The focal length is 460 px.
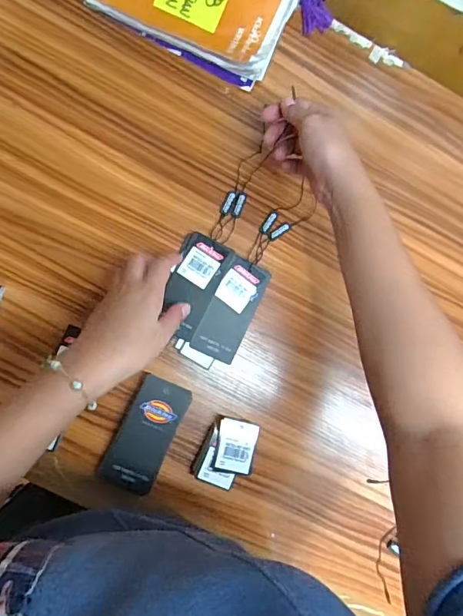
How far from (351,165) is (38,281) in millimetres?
324

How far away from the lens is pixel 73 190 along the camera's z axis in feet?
1.567

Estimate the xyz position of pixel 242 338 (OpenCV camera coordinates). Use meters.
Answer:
(0.012, 0.033, 0.489)

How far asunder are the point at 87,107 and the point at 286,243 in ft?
0.845

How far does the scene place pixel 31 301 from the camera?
46.6cm

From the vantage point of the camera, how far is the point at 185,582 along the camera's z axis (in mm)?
232

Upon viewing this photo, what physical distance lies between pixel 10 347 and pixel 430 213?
489 mm

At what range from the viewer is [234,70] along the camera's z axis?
0.500m

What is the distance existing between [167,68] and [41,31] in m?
0.135

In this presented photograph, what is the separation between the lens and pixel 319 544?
0.484 meters

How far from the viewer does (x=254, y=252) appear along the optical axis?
1.641 ft

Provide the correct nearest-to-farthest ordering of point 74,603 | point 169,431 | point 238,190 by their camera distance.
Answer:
point 74,603 → point 169,431 → point 238,190

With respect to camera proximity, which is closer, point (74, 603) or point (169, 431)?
point (74, 603)

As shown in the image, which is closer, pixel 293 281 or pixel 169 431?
pixel 169 431

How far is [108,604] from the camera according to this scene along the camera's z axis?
0.210m

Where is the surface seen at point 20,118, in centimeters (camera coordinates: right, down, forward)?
(-21.8, -19.6, 47.1)

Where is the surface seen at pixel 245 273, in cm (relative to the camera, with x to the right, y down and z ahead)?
(1.5, -3.7, 48.7)

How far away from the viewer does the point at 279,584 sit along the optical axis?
0.236m

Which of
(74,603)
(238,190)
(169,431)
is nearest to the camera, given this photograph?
(74,603)

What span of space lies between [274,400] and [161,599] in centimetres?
29.1

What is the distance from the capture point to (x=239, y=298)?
486 mm

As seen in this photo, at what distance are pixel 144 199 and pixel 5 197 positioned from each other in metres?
0.140
